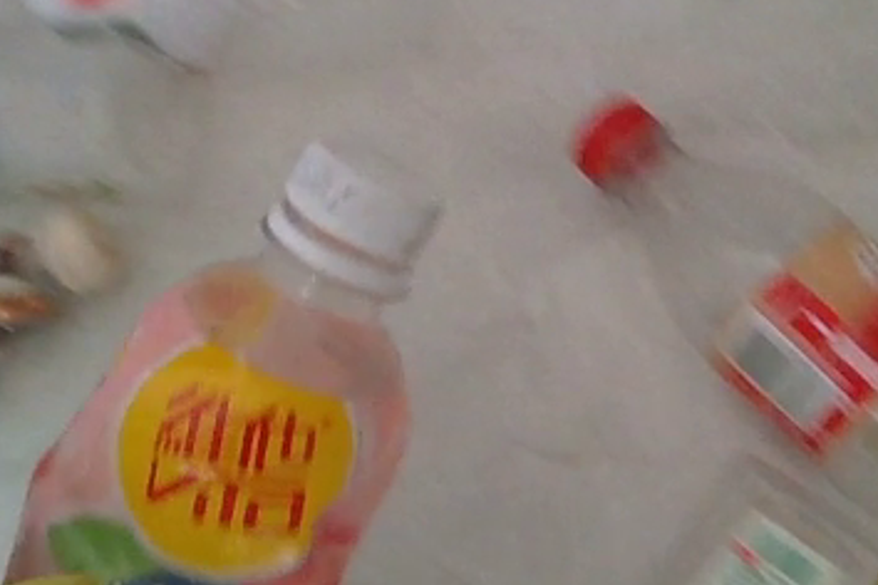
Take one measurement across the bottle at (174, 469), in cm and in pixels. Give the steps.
Actual size ≈ 6.1 cm
Endpoints: (77, 415), (345, 566)
Size in pixels = √((345 − 77)² + (566 − 415)²) = 308 px
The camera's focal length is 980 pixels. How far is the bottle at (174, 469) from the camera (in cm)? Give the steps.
Distance = focal length × actual size / size in pixels = 980 × 6.1 / 308 = 19.4 cm
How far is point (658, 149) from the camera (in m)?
0.32
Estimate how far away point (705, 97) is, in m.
0.36
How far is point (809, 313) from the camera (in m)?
0.27
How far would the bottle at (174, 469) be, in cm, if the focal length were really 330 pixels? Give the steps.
Distance = focal length × actual size / size in pixels = 330 × 6.1 / 308 = 6.5 cm
